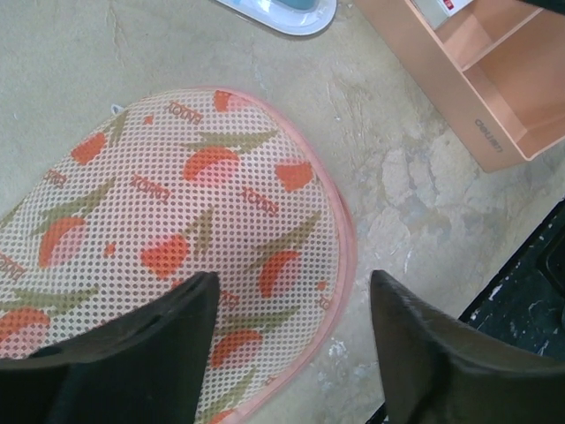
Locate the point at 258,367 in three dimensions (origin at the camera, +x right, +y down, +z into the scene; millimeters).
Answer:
(-13, 87, 212)

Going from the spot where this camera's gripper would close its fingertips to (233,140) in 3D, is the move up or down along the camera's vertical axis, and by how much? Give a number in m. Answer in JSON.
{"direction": "up", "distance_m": 0.063}

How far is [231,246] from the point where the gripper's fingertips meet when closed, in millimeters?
56

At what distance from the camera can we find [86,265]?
188mm

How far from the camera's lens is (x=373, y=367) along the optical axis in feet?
0.865

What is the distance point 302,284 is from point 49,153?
17.1 cm

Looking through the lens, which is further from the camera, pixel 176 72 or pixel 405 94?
pixel 405 94

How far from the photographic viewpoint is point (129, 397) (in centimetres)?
7.7

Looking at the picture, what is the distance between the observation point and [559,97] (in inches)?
10.73

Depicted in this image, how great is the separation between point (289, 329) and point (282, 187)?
79 mm

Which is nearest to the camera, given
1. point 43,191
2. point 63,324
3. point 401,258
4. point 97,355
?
point 97,355

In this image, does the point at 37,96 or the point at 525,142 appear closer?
the point at 37,96

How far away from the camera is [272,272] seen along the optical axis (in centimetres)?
20.6

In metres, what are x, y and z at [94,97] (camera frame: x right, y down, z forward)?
(-0.117, -0.072, 0.248)

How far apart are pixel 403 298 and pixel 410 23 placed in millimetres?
235

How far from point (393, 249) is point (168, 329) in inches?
8.35

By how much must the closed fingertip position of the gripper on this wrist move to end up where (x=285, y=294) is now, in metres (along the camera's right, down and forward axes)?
(-0.003, 0.020, 0.062)

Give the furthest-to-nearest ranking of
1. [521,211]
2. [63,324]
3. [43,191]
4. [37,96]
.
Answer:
[521,211]
[37,96]
[43,191]
[63,324]

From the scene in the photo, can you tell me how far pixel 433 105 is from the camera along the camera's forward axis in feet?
0.989

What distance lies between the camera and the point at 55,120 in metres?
0.242

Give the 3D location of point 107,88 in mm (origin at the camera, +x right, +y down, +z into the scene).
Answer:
(-111, -78, 250)

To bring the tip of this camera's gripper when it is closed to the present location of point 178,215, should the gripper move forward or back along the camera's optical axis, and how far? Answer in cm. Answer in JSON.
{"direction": "forward", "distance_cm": 4.3}

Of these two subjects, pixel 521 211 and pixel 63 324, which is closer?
pixel 63 324

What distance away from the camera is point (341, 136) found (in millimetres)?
280

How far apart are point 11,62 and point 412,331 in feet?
0.900

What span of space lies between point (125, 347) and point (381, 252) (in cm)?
22.3

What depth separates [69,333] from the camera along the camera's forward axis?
0.182 metres
